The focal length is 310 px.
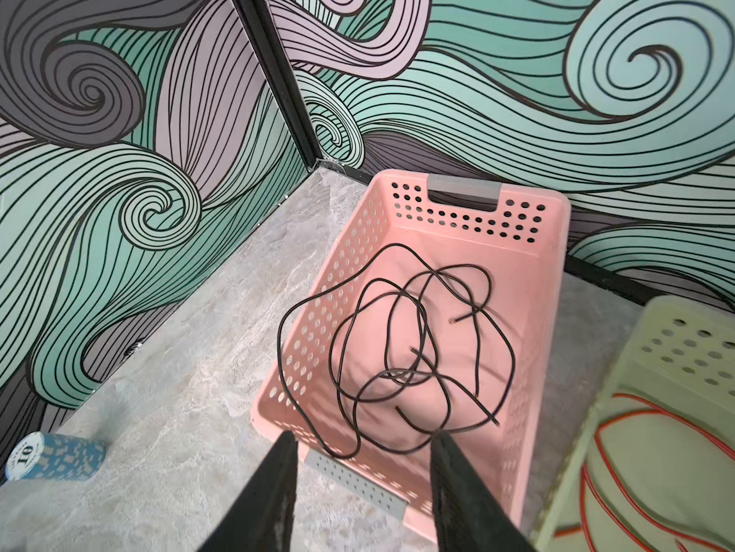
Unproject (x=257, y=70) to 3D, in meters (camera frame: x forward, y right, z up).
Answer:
(0.460, -0.166, 0.290)

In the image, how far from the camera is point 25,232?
340mm

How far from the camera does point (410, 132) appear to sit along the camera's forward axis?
1.360ft

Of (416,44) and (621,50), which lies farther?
(416,44)

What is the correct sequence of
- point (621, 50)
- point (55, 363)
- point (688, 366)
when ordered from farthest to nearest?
point (55, 363) → point (688, 366) → point (621, 50)

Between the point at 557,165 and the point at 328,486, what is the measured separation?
0.376m

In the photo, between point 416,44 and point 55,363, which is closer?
point 416,44

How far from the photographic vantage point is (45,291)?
0.374 meters

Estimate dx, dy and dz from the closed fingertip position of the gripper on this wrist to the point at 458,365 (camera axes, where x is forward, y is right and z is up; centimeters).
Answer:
(22.8, 9.6, -3.7)

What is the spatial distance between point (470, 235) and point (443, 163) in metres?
0.101

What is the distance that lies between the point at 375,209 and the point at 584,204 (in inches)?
8.96

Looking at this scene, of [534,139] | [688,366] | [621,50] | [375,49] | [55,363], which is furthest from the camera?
[55,363]

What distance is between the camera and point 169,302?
0.505m

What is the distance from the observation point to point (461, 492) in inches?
2.77

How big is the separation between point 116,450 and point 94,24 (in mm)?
439

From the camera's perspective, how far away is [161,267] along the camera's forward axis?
47.3 cm

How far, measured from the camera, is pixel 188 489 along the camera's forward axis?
0.324 metres

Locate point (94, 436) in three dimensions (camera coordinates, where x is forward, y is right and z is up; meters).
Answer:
(0.377, -0.335, -0.184)

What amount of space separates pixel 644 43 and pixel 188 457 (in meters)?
0.536

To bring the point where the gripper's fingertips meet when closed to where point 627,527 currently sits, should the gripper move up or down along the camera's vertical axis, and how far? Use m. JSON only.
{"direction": "down", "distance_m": 0.127}

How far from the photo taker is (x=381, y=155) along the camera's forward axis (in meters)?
0.482

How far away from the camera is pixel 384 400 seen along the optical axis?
0.321 metres

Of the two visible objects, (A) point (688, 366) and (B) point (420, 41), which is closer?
(A) point (688, 366)

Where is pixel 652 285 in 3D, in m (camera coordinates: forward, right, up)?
(0.342, 0.309, -0.010)

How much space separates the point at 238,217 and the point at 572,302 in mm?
504

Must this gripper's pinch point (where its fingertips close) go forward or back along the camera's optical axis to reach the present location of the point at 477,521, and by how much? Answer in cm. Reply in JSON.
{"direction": "back", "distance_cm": 3.2}

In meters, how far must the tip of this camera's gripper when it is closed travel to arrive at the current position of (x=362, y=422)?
0.238
